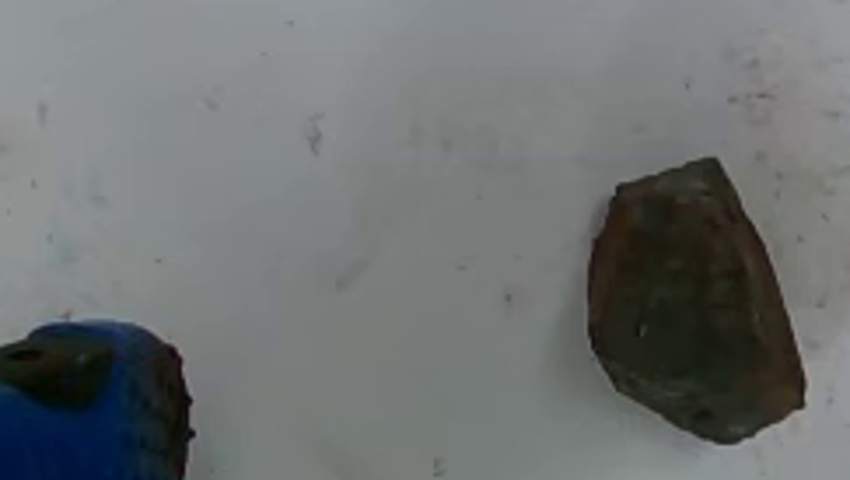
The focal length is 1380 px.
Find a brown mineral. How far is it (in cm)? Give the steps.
Pixel: (690, 327)
Opposite edges: (643, 181), (725, 442)
Span in pixels = √((725 - 643)² + (442 - 181)²) = 274 px
True span ≈ 2.6 cm
Distance from the camera = focal length × true span / span in pixels = 1380 × 2.6 / 274 = 13.1 cm
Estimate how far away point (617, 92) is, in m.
0.138
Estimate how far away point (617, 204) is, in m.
0.135
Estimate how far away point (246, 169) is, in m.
0.139
